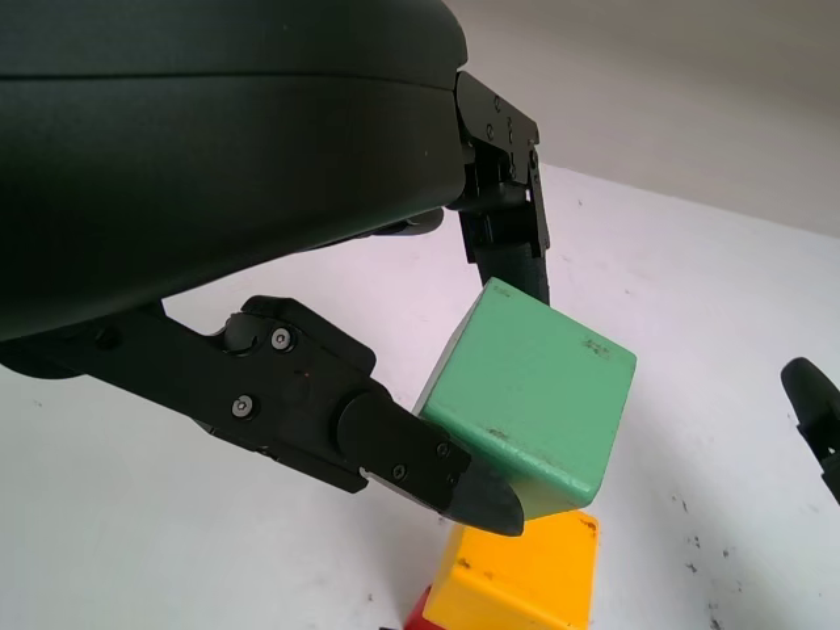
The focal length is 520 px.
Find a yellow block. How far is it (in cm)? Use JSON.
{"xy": [496, 583], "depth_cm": 16.6}
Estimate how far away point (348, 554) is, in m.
0.252
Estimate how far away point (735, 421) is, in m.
0.377
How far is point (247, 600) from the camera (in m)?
0.229
